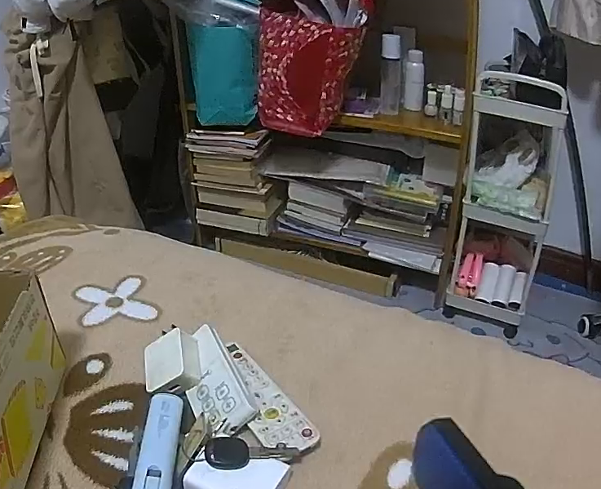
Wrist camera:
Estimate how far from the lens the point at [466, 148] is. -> 1008 mm
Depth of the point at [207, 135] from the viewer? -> 1187 mm
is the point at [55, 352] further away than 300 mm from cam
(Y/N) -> Y
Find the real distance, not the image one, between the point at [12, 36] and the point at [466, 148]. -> 1118 mm
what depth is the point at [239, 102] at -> 1111 mm
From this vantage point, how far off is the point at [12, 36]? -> 1059 mm
